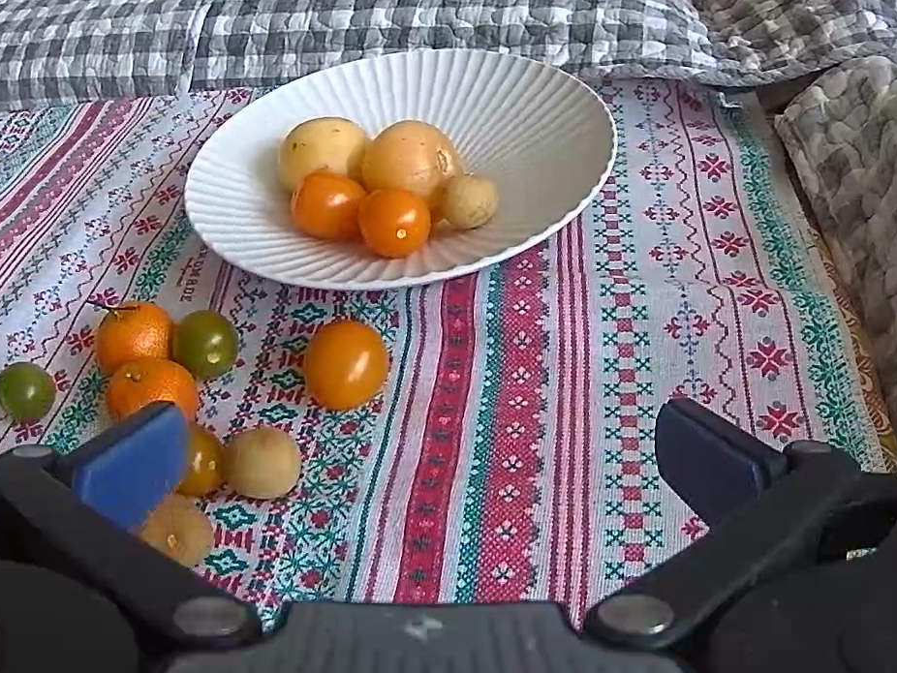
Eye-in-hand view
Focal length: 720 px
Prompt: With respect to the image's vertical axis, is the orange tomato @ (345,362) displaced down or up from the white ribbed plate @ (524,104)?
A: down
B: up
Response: A: down

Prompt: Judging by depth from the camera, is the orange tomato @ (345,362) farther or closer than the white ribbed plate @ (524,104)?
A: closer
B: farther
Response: A: closer

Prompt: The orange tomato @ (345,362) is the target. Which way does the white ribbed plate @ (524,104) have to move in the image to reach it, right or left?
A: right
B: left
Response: B: left

